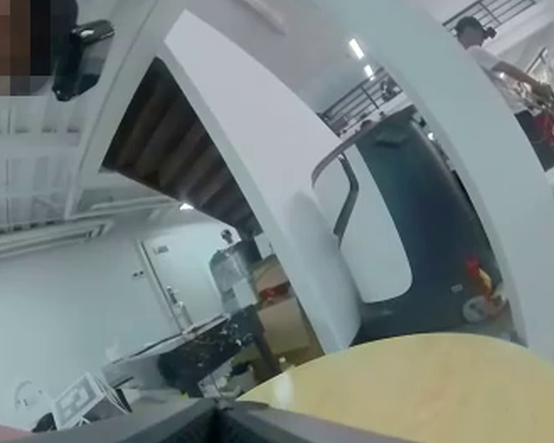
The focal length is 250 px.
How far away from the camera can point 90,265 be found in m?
2.772

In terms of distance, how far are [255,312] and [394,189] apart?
84.2 centimetres

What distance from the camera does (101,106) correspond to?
1.600 m

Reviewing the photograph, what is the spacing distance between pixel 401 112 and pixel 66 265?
365.8cm

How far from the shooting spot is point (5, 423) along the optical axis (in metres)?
1.062

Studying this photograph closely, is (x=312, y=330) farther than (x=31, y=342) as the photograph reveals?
No

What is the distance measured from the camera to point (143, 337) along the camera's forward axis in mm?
2824

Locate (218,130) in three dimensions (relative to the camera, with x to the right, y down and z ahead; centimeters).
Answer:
(-29.8, -49.7, 134.2)

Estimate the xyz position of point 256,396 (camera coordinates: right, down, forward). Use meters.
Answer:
(-0.027, 0.355, 0.441)

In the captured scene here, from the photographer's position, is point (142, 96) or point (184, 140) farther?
point (184, 140)

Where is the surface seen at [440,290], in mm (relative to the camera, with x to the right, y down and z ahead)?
(748, 274, 1073)

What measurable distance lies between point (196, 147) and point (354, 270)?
1.864 m

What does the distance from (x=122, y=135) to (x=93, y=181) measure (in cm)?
59.3

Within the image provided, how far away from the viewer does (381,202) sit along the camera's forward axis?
1.206 meters

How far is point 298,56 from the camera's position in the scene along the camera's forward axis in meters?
4.979

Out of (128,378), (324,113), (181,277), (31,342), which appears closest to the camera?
(128,378)

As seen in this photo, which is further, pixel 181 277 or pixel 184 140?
pixel 181 277

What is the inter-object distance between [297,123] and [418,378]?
259.5cm

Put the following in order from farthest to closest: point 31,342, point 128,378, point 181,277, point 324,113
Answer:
1. point 324,113
2. point 181,277
3. point 31,342
4. point 128,378

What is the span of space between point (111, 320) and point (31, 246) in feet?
4.739

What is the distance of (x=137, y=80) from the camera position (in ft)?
5.323

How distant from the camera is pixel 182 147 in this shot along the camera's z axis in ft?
7.846

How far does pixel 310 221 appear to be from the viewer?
5.050 feet
